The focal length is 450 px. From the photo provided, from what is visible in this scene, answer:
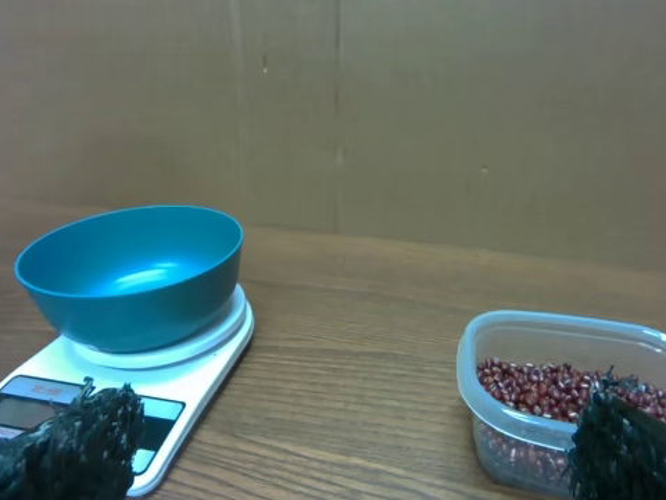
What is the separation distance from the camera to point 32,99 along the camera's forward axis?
0.710 m

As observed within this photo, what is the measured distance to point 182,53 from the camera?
2.006 ft

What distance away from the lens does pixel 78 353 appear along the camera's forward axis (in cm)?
36.9

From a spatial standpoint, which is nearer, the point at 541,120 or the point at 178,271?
the point at 178,271

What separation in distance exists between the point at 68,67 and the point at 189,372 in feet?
1.798

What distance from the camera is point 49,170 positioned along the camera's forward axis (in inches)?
29.73

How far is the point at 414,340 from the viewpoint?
422 mm

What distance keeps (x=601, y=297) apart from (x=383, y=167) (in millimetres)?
305

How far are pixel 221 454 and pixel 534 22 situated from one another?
0.518 metres

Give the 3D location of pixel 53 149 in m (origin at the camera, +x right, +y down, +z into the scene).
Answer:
(-0.439, -0.159, 0.736)

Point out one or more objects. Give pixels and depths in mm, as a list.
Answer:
- bowl [129, 275]: 440 mm
- scale [63, 396]: 335 mm
- cardboard wall [479, 113]: 532 mm

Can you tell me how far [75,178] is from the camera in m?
0.747

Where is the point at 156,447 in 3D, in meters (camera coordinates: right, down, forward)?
(-0.113, 0.127, 0.296)

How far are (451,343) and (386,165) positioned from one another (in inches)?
10.53

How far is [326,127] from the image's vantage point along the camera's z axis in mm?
593

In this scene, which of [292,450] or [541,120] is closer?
[292,450]

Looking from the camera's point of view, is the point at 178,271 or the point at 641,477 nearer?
the point at 641,477

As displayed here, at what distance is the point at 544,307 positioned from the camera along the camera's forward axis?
468 mm
